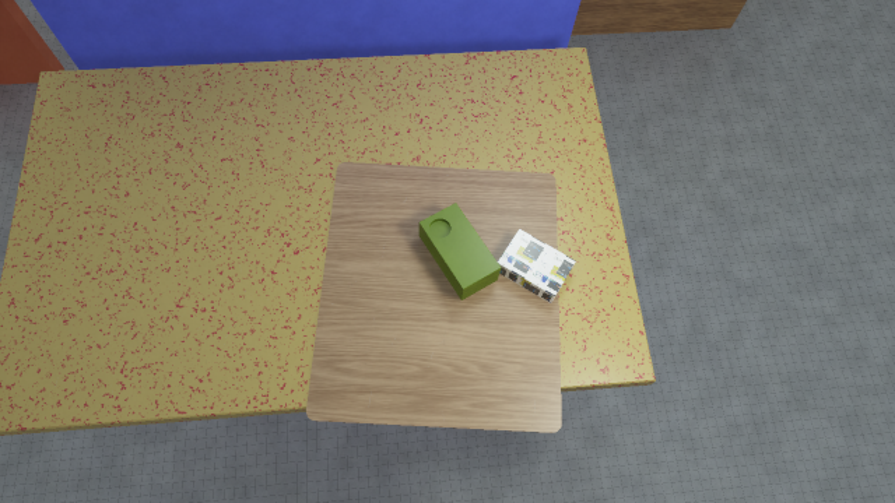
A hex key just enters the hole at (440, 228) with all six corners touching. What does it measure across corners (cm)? Roughly 3.2 centimetres
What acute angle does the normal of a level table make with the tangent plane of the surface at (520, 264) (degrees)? Roughly 89°
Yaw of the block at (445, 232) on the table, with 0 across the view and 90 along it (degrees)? Roughly 58°
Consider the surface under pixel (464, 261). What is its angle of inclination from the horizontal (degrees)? Roughly 0°
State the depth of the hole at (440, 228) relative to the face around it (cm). Roughly 0.8 centimetres
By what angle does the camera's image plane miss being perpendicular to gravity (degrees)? Roughly 24°
